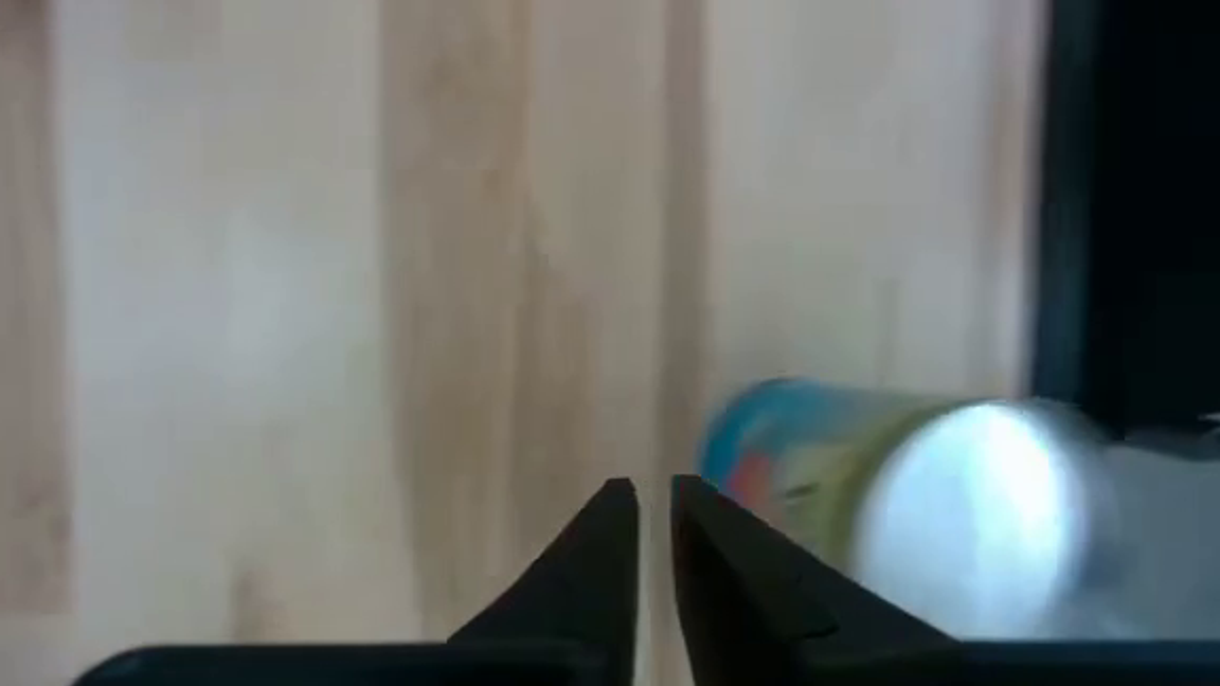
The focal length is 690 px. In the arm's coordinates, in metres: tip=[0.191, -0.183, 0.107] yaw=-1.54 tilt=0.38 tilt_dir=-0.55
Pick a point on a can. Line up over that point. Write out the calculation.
Can: at (937, 490)
Where the gripper would land: (545, 434)
Error right in the image ≈ 0.070 m
Error up in the image ≈ -0.004 m
Image right, in the arm's axes = (cos(yaw), sin(yaw)) = (cos(-1.54), sin(-1.54)) = (0.031, -1.000)
Image up, in the arm's axes = (-sin(yaw), cos(yaw)) = (1.000, 0.031)
Move = error right * image right + error up * image up = 0.070 * (0.031, -1.000) + (-0.004) * (1.000, 0.031) = (-0.002, -0.070) m
New position = tip + move = (0.191, -0.183) + (-0.002, -0.070) = (0.189, -0.253) m
Distance to move = sqrt((-0.002)^2 + (-0.070)^2) = 0.070 m
Already lined up (within 0.02 m)? 0.070 >= 0.02, so no
